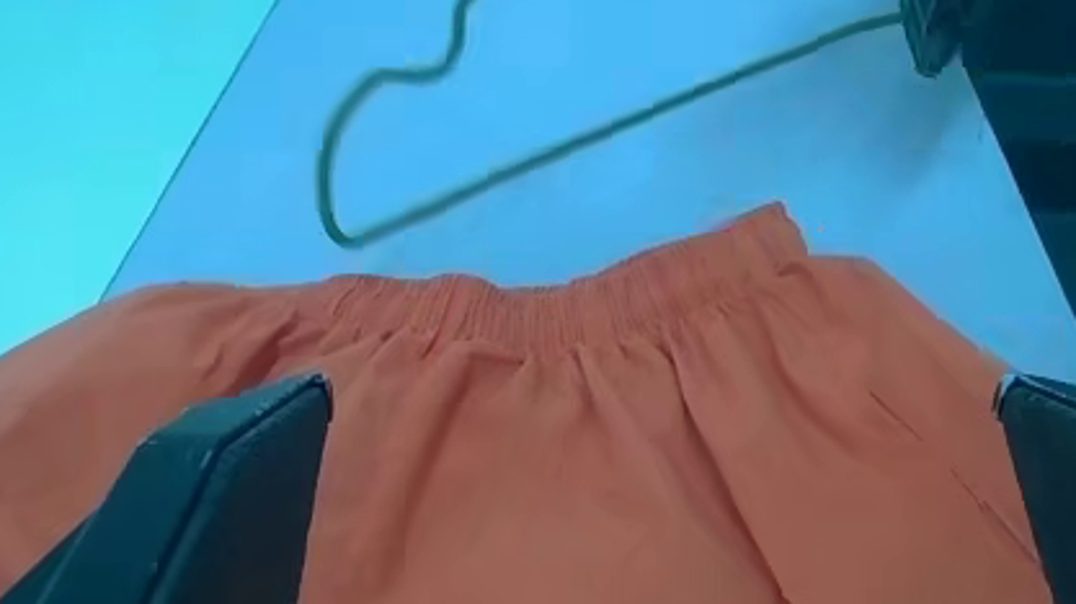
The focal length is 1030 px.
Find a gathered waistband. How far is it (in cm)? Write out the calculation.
Location: (682, 277)
Endpoints: (363, 328), (806, 253)
Apparent span = sqrt((806 - 363)^2 + (328 - 253)^2) = 449 px
Physical span: about 14.9 cm
Distance = focal length * physical span / apparent span = 1030 * 14.9 / 449 = 34.2 cm
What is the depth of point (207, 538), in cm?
7.2
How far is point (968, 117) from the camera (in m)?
0.448
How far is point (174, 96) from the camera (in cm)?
62.0
